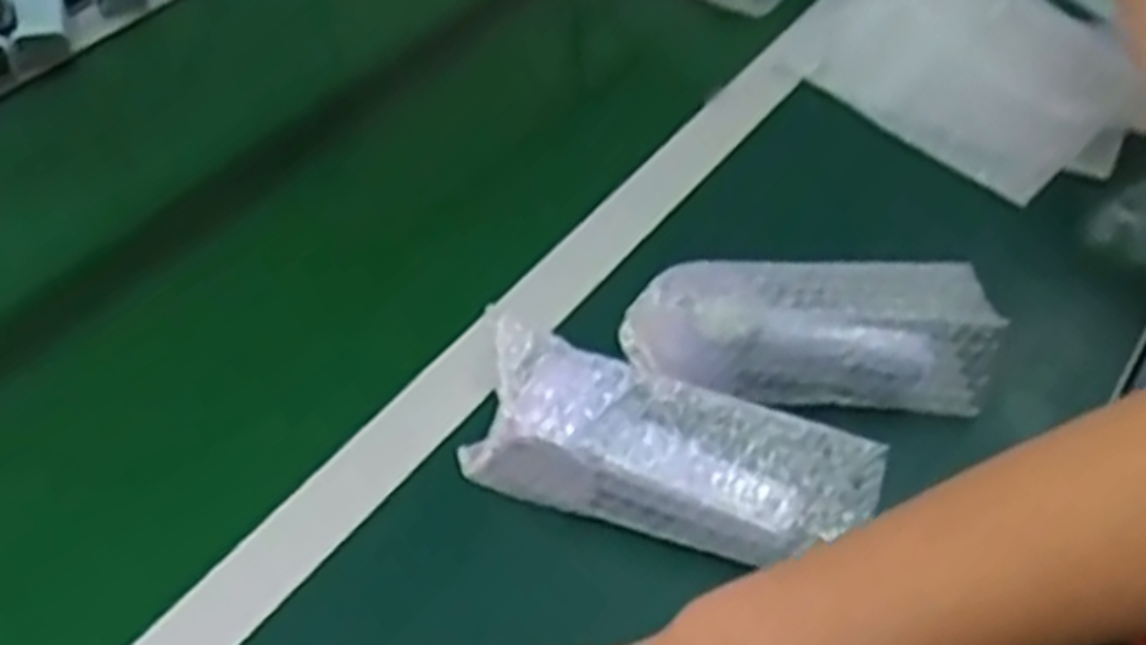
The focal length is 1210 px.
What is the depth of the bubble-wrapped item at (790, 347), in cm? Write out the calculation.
Edge pixels: (624, 318), (1001, 342)
Actual span ≈ 21.4 cm
Apparent span = sqrt((1001 - 624)^2 + (342 - 318)^2) = 378 px
Depth = focal length * actual span / apparent span = 1210 * 21.4 / 378 = 68.5 cm
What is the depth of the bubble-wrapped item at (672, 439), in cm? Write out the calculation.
Edge pixels: (497, 391), (870, 517)
Actual span ≈ 19.9 cm
Apparent span = sqrt((870 - 497)^2 + (517 - 391)^2) = 394 px
Depth = focal length * actual span / apparent span = 1210 * 19.9 / 394 = 61.1 cm
